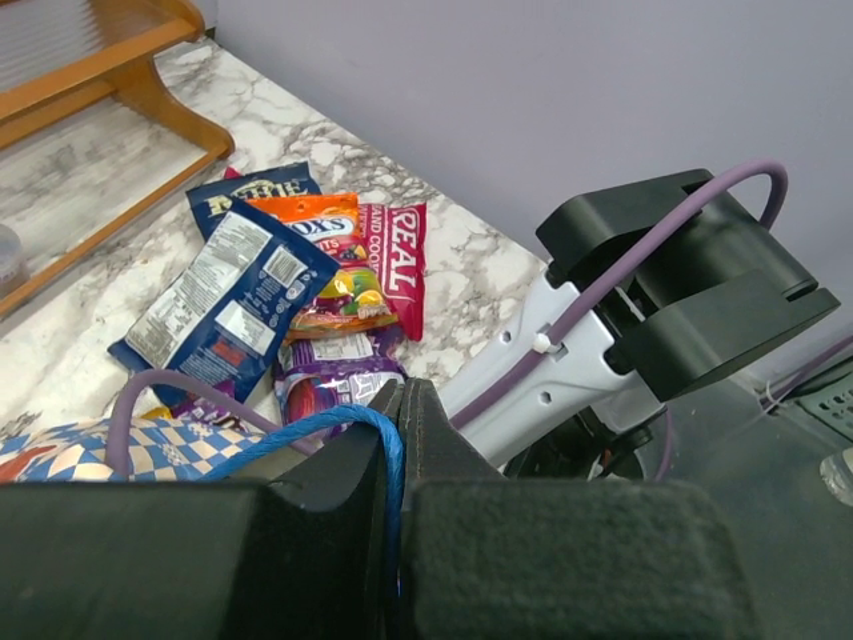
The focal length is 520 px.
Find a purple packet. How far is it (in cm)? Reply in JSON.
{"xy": [329, 372], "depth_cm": 50.8}
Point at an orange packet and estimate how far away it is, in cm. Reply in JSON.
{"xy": [351, 306], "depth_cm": 52.7}
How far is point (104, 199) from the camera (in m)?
0.581
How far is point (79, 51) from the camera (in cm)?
56.3
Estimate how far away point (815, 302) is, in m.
0.215
